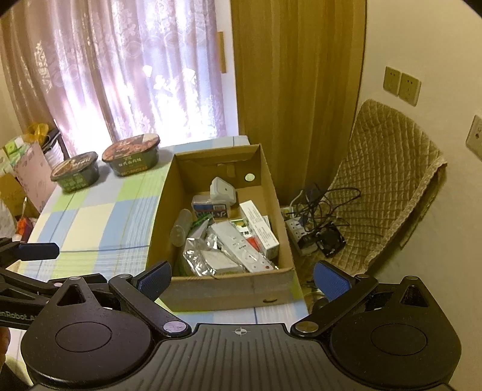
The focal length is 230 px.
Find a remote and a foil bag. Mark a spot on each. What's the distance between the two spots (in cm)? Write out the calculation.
Remote: at (241, 247), depth ≈ 40.3 cm
Foil bag: at (199, 259), depth ≈ 36.8 cm
Offset in the image plane ≈ 7.2 cm
Depth offset = 40.3 - 36.8 = 3.5 cm
Straight-line distance = √(offset in the image plane² + depth offset²) = √(7.2² + 3.5²) = 8.0 cm
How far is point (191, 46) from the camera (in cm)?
117.3
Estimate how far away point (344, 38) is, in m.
0.575
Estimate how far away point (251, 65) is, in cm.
63.6
